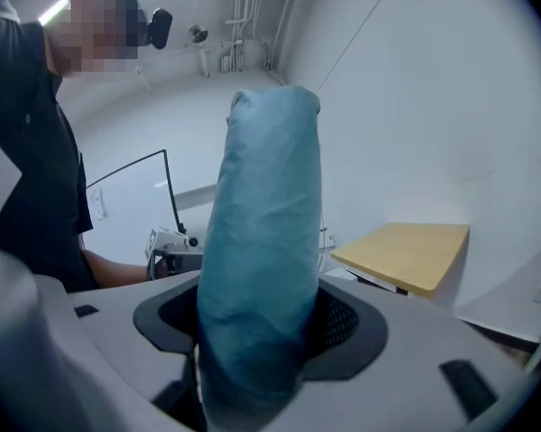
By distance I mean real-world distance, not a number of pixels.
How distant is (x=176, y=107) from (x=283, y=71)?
4.936ft

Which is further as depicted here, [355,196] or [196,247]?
[355,196]

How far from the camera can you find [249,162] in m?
0.074

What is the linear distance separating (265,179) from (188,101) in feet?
6.851

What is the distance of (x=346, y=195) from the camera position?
1.409 meters

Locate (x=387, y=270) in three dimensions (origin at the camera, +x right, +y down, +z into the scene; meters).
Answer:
(0.472, 0.231, 0.500)

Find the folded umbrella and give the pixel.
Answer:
(261, 247)

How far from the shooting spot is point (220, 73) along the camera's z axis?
135.4cm

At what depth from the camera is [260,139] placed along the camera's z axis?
0.237 ft

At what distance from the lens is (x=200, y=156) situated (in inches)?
54.66

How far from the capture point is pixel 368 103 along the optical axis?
2.610 ft

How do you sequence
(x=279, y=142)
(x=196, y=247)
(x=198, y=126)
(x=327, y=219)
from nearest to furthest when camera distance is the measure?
(x=279, y=142) < (x=196, y=247) < (x=198, y=126) < (x=327, y=219)

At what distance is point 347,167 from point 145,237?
5.994 feet

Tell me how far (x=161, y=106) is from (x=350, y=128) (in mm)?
2155

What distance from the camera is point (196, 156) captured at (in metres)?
1.381

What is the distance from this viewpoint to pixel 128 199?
0.855 meters

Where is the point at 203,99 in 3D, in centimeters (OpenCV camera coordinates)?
(-81.1, -140.4, 134.4)

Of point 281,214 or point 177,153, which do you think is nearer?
point 281,214
